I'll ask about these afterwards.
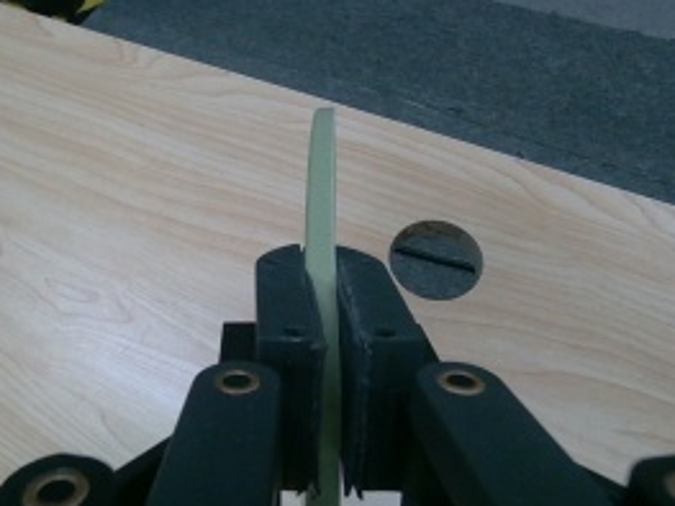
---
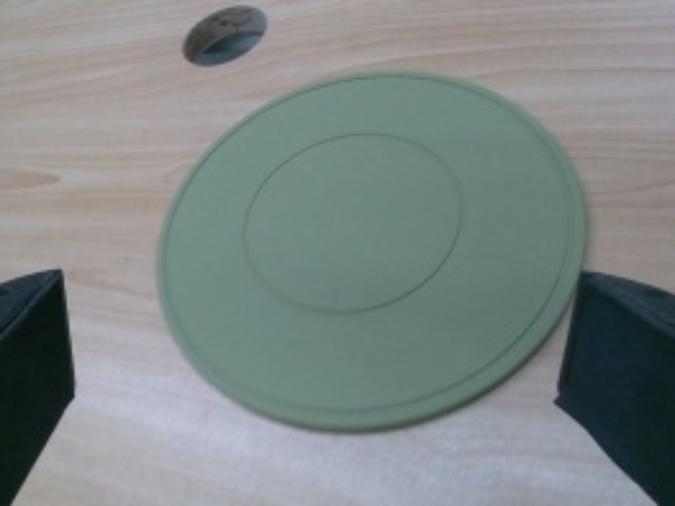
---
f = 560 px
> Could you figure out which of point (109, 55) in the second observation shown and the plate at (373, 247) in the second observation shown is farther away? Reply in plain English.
point (109, 55) in the second observation shown
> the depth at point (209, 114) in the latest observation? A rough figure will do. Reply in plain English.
Depth: 271 mm.
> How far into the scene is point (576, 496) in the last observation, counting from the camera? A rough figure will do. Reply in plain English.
Depth: 158 mm.
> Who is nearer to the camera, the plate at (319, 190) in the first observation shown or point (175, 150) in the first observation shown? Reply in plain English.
It's the plate at (319, 190) in the first observation shown.
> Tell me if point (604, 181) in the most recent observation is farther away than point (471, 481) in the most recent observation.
yep
